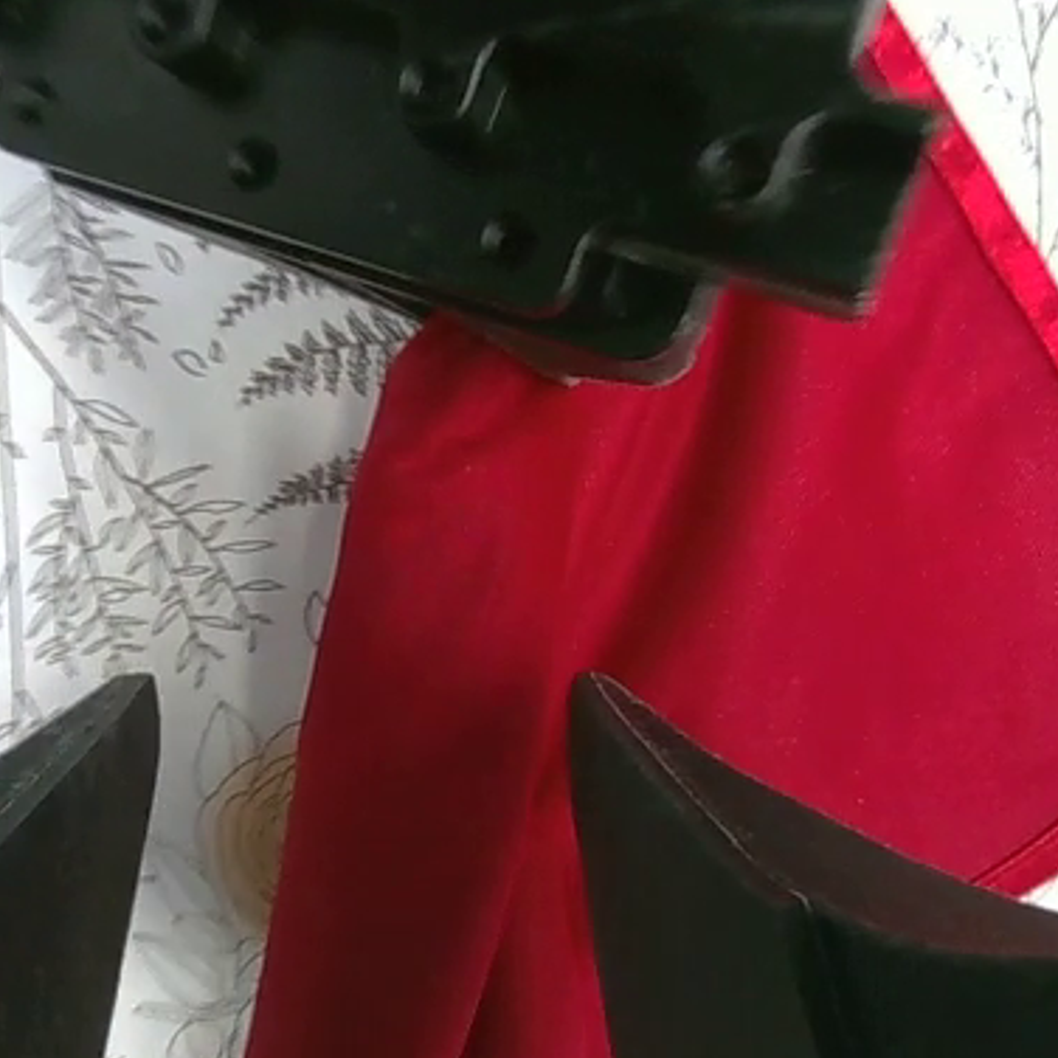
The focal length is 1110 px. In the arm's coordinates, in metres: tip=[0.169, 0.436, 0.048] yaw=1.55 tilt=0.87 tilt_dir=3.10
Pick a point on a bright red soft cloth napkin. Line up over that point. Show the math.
Bright red soft cloth napkin: at (896, 555)
Spot straight below the gripper: (357, 686)
Offset right in the picture: about 0.089 m
Offset up in the picture: about 0.020 m
Picture right, in the arm's axes = (cos(yaw), sin(yaw)) = (cos(1.55), sin(1.55)) = (0.021, 1.000)
Picture up, in the arm's axes = (-sin(yaw), cos(yaw)) = (-1.000, 0.021)
Move = offset right * picture right + offset up * picture up = 0.089 * (0.021, 1.000) + 0.020 * (-1.000, 0.021) = (-0.018, 0.089) m
New position = tip + move = (0.169, 0.436) + (-0.018, 0.089) = (0.151, 0.525) m
Length of the move = sqrt((-0.018)^2 + 0.089^2) = 0.091 m
Lined up before the move (within 0.02 m)? 0.091 >= 0.02, so no
